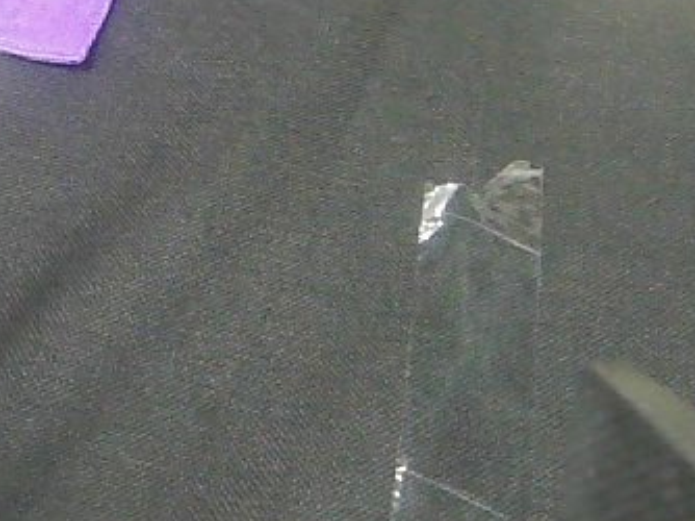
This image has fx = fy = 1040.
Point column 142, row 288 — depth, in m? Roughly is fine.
approximately 0.36 meters

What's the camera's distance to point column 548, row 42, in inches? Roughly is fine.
approximately 17 inches

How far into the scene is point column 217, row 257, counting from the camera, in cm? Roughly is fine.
approximately 36 centimeters

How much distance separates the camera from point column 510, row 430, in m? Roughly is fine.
approximately 0.35 meters

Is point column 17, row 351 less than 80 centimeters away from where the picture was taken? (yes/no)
yes

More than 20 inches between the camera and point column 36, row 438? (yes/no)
no

